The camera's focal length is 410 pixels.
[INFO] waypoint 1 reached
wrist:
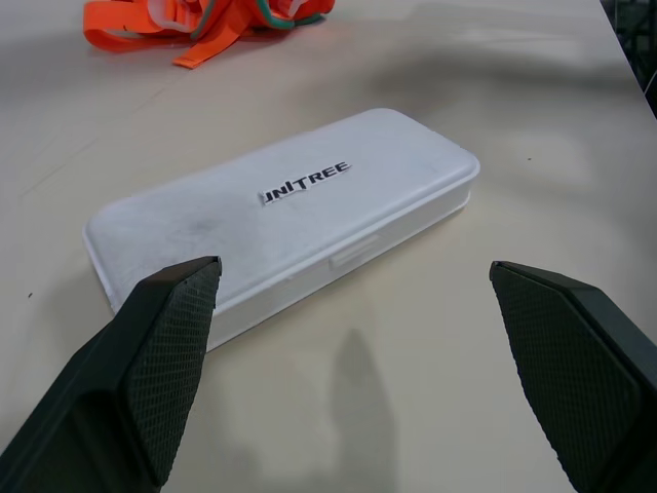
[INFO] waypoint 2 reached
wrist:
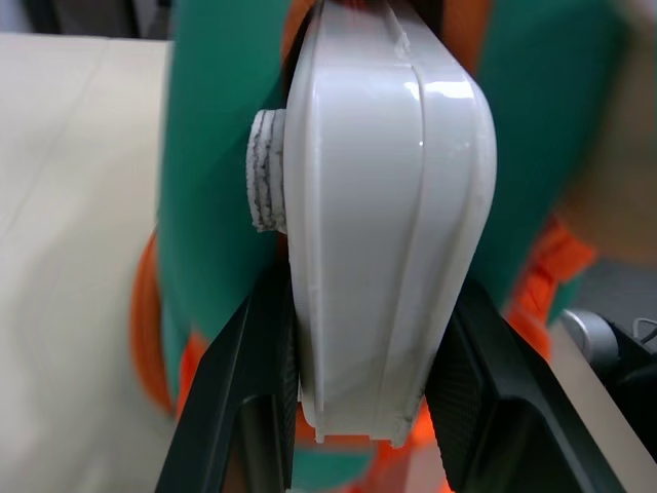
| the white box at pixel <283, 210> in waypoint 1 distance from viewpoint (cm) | 17.3 |
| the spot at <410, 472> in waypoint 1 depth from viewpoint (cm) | 14.4 |
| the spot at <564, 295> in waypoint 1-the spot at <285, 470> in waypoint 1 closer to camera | spot at <564, 295> in waypoint 1 |
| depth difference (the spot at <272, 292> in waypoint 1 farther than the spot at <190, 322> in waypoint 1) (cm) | 7.5 |
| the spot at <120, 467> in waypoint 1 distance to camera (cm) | 6.1 |
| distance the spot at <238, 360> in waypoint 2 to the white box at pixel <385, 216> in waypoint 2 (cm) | 3.1 |
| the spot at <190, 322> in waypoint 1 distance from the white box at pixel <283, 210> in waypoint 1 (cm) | 9.6 |
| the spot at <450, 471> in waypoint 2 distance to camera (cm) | 6.8 |
